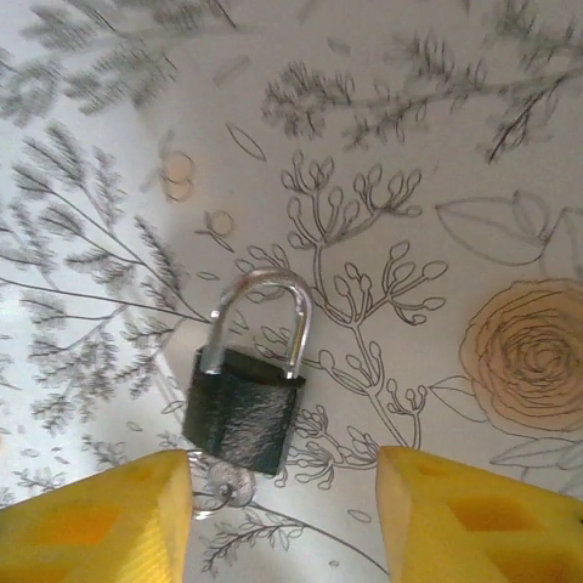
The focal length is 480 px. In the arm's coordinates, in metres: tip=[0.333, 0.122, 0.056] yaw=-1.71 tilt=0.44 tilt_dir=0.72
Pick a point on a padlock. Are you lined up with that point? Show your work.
Padlock: at (243, 397)
Going straight down, the gripper lands at: (332, 395)
Offset right in the picture ≈ -0.021 m
Offset up in the picture ≈ 0.002 m
Picture right, in the arm's axes = (cos(yaw), sin(yaw)) = (cos(-1.71), sin(-1.71)) = (-0.139, -0.990)
Picture up, in the arm's axes = (-sin(yaw), cos(yaw)) = (0.990, -0.139)
Move = offset right × picture right + offset up × picture up = -0.021 × (-0.139, -0.990) + 0.002 × (0.990, -0.139) = (0.005, 0.021) m
New position = tip + move = (0.333, 0.122) + (0.005, 0.021) = (0.338, 0.143) m
Length of the move = √(0.005² + 0.021²) = 0.022 m
Lined up (within 0.02 m)? 0.022 ≥ 0.02, so no
